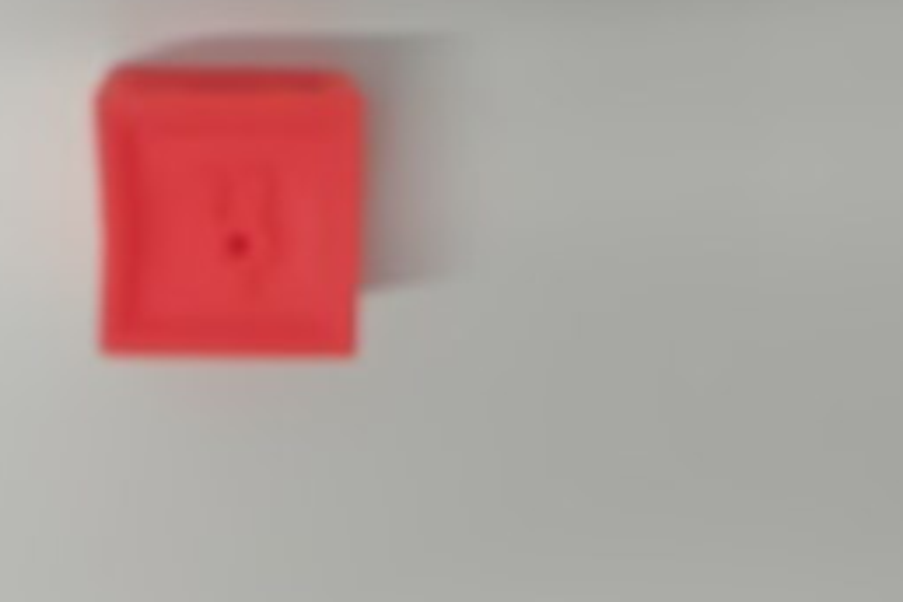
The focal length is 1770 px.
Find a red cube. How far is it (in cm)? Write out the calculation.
Location: (225, 162)
Endpoints: (103, 211), (358, 211)
Apparent span = 358 − 103 = 255 px
Real span ≈ 5.1 cm
Distance from the camera = focal length × real span / apparent span = 1770 × 5.1 / 255 = 35.4 cm
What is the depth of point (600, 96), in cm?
39.9
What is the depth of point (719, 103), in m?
0.399
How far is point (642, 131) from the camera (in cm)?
40.1
